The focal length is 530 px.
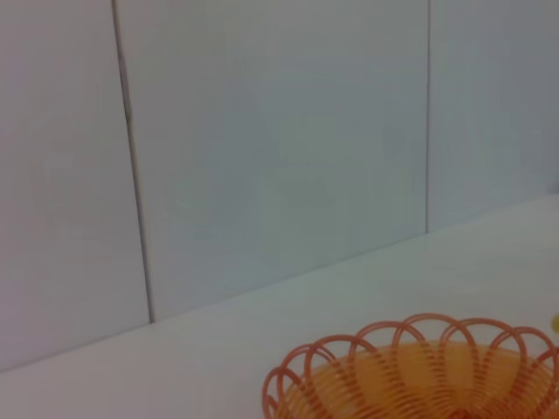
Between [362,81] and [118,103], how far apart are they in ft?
0.912

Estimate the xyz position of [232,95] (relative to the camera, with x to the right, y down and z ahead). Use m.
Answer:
(-0.038, -0.107, 0.489)

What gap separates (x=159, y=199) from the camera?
46.5cm

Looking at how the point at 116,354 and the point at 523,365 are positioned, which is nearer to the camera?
the point at 523,365

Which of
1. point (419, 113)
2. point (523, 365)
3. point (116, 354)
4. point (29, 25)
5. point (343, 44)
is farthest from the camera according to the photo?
point (419, 113)

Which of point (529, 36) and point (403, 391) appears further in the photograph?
point (529, 36)

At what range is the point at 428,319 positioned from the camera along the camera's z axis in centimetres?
45.8

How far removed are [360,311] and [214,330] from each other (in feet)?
0.435

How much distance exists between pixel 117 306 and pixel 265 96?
9.32 inches

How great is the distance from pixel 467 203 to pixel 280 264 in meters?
0.331

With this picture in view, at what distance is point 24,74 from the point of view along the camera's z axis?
15.14 inches

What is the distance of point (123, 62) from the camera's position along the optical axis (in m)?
0.424

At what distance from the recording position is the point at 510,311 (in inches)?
18.47

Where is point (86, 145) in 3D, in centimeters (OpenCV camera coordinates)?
(-14.6, -5.2, 41.9)

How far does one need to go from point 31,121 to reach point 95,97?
51 millimetres

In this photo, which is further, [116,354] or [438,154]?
[438,154]

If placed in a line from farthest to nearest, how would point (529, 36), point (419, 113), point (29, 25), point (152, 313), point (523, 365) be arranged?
point (529, 36) > point (419, 113) > point (152, 313) > point (29, 25) > point (523, 365)

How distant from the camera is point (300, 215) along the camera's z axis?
0.568m

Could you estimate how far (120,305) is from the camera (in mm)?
463

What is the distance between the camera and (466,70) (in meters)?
0.693

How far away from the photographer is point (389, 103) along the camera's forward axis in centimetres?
61.7

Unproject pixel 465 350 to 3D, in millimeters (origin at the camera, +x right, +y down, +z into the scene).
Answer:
(120, 86, 334)

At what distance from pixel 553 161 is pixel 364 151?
17.24 inches
